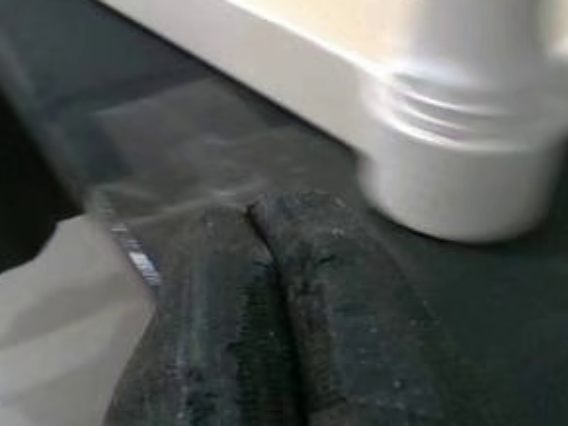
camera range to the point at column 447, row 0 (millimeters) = 185
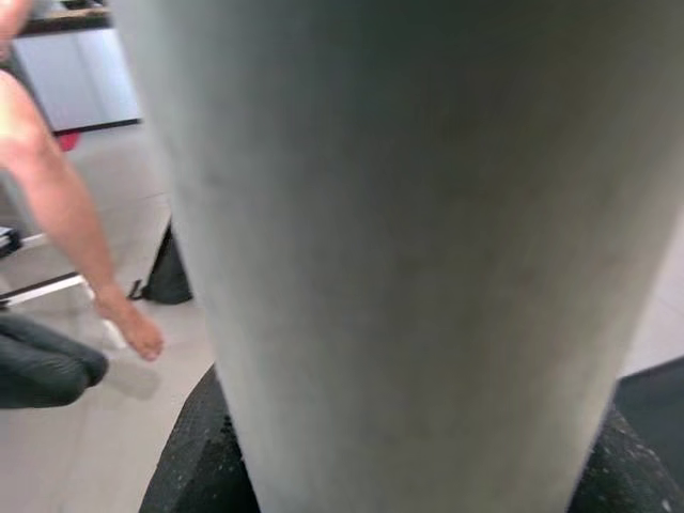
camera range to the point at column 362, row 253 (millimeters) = 44
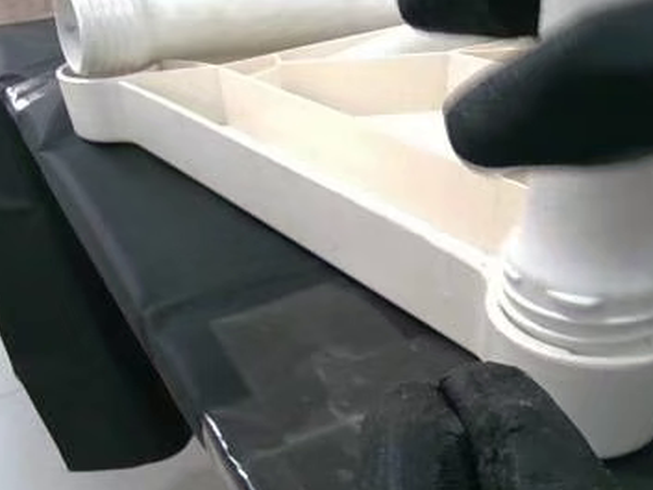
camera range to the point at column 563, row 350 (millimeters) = 168
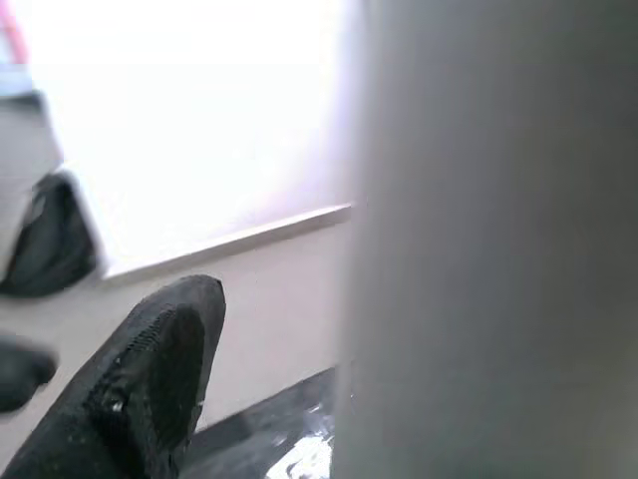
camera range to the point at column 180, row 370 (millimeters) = 73
